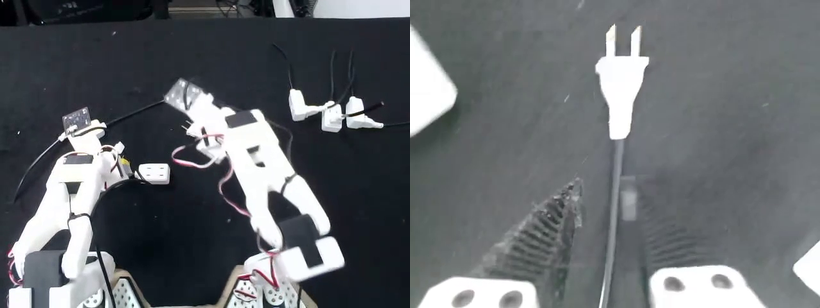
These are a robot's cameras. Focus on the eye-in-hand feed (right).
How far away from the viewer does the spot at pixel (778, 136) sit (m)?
Its depth is about 0.182m.
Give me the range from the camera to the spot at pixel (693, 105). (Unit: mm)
About 167mm from the camera.
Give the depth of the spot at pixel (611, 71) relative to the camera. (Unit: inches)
It's roughly 5.7in from the lens.
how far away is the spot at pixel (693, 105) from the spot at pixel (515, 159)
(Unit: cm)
approx 10.4cm
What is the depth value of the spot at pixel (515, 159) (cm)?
Its depth is about 15.5cm.
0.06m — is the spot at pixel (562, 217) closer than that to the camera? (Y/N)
N
